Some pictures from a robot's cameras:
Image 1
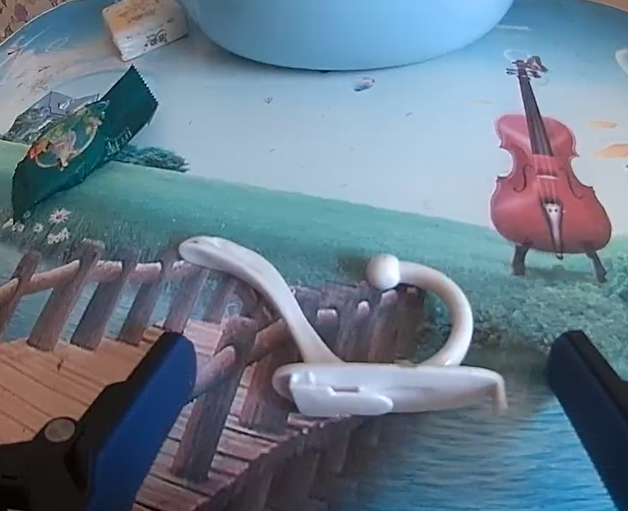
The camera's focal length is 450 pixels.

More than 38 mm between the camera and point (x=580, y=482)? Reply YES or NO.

YES

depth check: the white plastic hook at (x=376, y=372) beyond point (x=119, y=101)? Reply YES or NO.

NO

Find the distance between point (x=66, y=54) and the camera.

269 mm

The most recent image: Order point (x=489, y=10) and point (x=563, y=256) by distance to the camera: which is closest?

Point (x=563, y=256)

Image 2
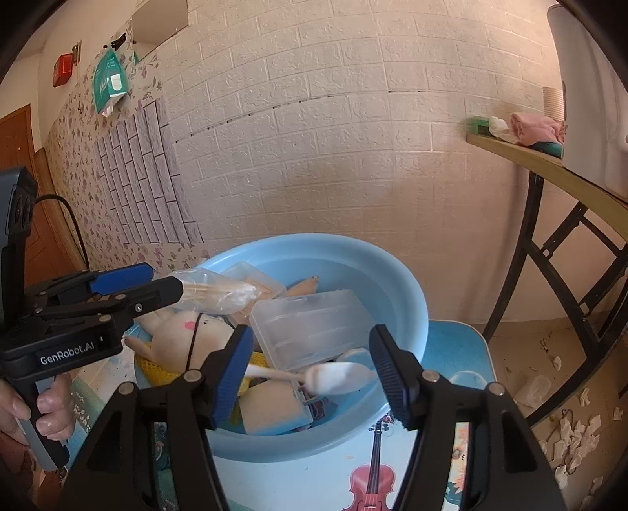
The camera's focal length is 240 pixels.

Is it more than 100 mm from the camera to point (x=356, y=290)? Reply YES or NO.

YES

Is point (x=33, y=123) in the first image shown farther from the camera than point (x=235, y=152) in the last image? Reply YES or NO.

NO

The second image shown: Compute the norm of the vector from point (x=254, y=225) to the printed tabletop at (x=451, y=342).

665 mm

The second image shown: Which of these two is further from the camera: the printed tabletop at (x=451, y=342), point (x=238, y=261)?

Point (x=238, y=261)

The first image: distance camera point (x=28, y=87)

247 mm

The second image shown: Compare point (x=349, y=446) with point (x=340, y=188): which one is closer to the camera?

Point (x=349, y=446)

